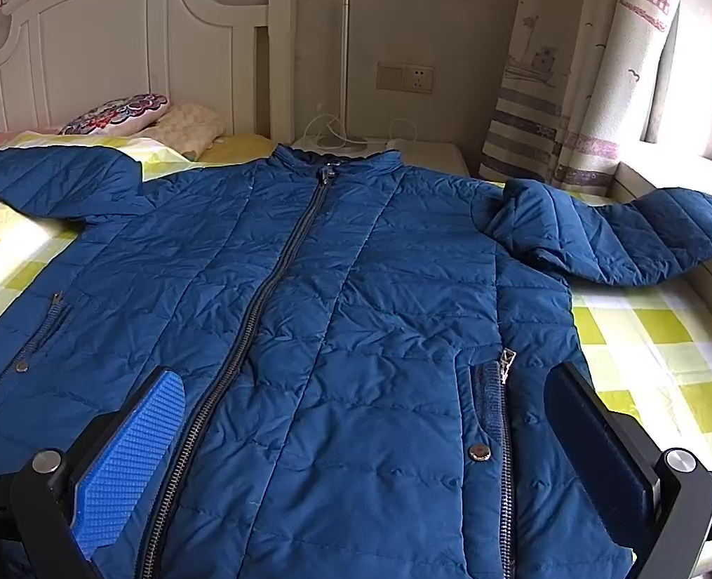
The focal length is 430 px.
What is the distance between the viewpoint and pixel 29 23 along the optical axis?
107.7cm

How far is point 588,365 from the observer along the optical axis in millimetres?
305

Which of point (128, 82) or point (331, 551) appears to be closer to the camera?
point (331, 551)

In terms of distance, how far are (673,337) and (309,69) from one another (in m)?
1.229

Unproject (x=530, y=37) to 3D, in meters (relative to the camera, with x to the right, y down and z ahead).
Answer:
(0.423, -0.600, 0.856)

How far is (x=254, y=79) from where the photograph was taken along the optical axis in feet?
3.978

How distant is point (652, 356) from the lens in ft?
1.007

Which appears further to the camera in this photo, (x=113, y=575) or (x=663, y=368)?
(x=663, y=368)

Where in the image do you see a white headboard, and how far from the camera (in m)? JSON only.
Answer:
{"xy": [131, 45], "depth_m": 1.156}

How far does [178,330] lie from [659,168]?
731 millimetres

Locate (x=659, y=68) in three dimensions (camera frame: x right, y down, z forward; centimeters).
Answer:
(62.8, -43.9, 64.2)

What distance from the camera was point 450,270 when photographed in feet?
1.214

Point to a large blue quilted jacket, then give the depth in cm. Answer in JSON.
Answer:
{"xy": [348, 333], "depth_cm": 30.5}

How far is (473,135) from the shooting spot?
4.219 feet

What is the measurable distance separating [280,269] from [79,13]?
58.84 inches

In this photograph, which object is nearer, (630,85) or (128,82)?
(630,85)

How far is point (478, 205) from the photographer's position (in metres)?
0.502

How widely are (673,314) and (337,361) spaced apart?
0.336 metres

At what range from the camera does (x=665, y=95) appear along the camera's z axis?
66.0 centimetres
